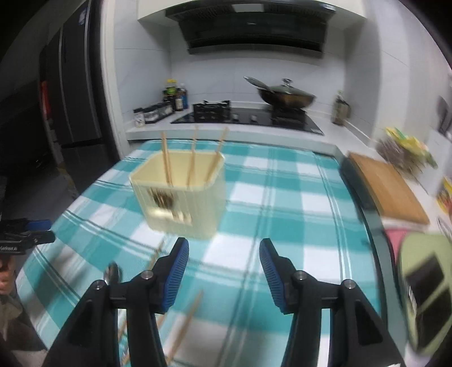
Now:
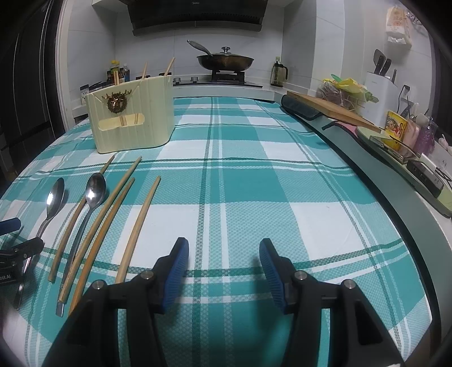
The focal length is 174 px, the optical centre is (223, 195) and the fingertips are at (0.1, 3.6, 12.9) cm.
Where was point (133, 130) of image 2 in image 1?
[182, 224]
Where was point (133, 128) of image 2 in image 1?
[182, 224]
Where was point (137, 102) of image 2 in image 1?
[184, 206]
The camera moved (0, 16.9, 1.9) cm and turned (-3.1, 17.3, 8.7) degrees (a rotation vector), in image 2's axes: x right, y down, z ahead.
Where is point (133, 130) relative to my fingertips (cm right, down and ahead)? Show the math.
Same point in image 1: (182, 224)
Lens distortion: too large to triangulate
Depth by eye ≈ 25.8 cm
Right of the camera ≈ -15.6 cm
Down from the camera ≈ -11.3 cm
From the fingertips = (right, down, depth) − fingertips = (-15.6, -11.3, 25.8) − (0.1, 3.6, 12.9) = (-15.7, -14.9, 12.9) cm
Between the fingers? no
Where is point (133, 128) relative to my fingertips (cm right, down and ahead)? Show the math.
Same point in image 1: (182, 224)
Lens distortion: too large to triangulate
Depth by eye ≈ 25.6 cm
Right of the camera ≈ -15.5 cm
Down from the camera ≈ -11.5 cm
From the fingertips = (right, down, depth) − fingertips = (-15.5, -11.5, 25.6) − (0.1, 3.6, 12.9) = (-15.6, -15.1, 12.7) cm
Between the fingers? no
